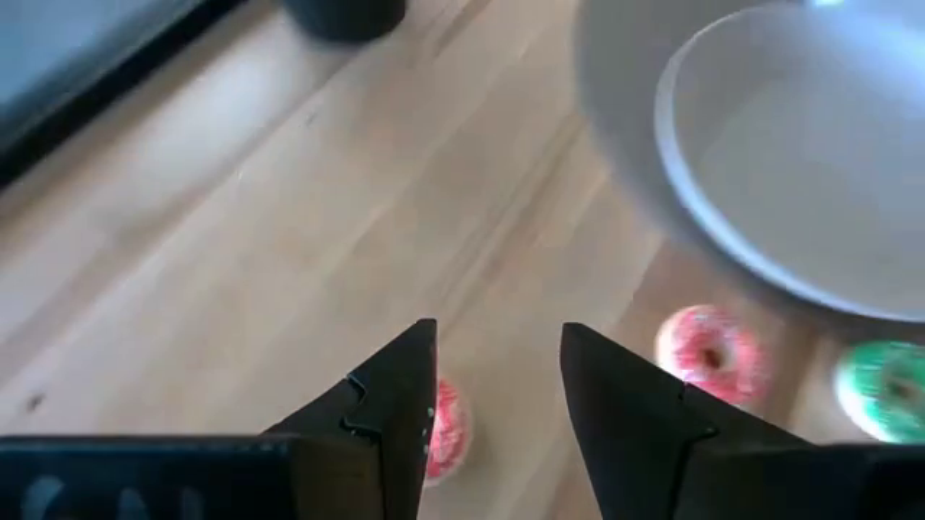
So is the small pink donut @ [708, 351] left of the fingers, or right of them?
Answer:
right
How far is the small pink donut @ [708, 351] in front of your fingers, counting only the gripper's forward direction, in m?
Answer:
0.091
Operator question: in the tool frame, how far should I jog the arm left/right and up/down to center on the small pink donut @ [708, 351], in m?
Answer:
0.101 to the right; 0.055 down
